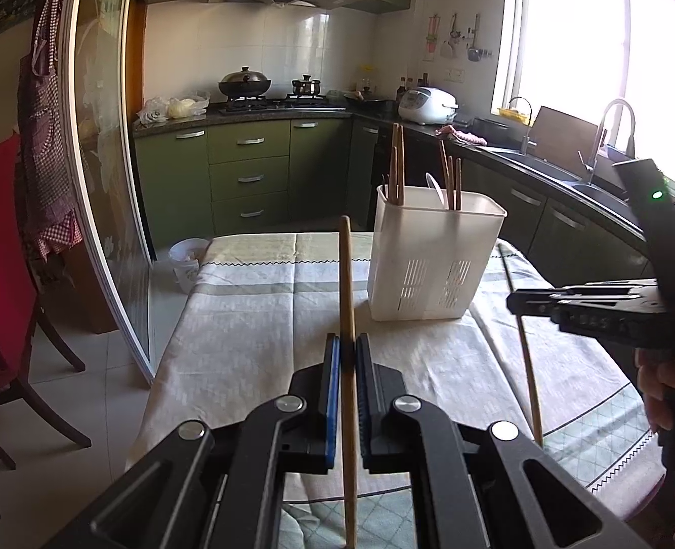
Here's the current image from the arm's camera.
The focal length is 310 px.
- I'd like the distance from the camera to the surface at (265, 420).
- approximately 72 millimeters
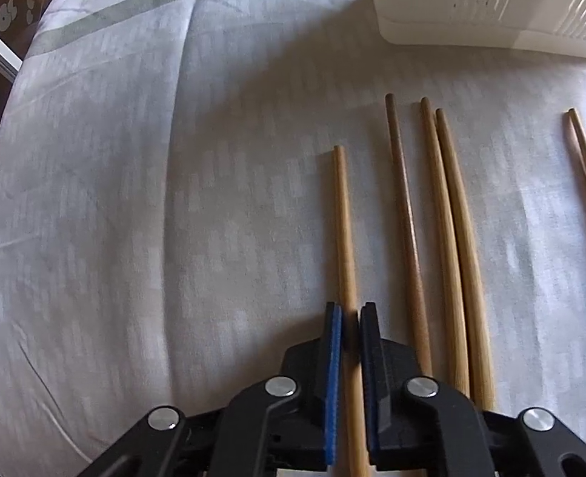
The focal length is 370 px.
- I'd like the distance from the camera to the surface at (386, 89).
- approximately 144 millimeters
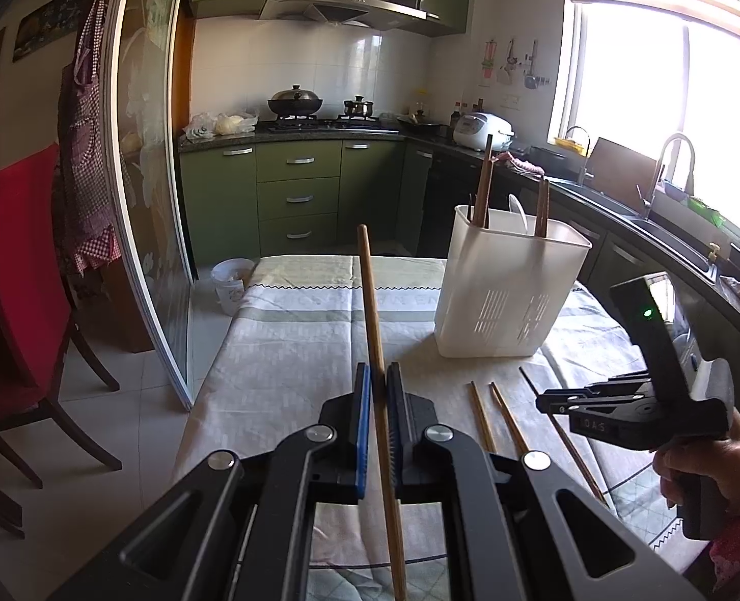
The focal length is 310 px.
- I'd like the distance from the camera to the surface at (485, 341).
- approximately 324 millimeters
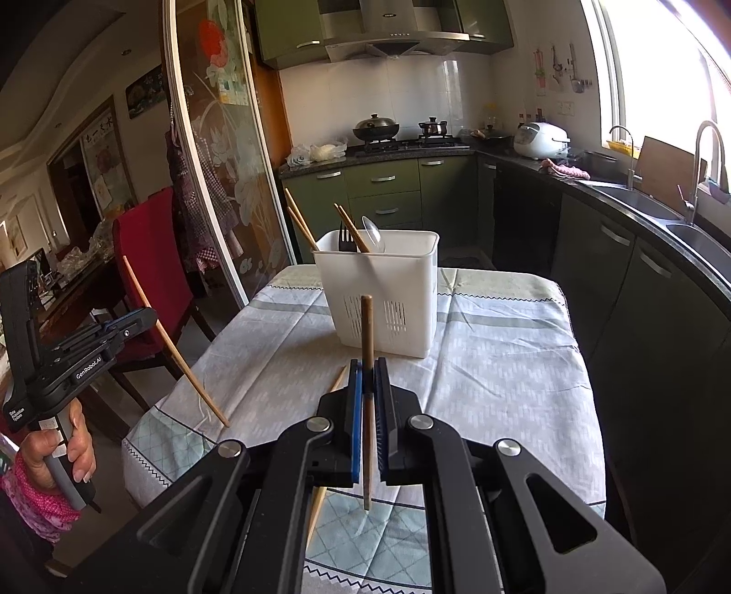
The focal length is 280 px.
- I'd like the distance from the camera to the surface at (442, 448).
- approximately 65 millimeters
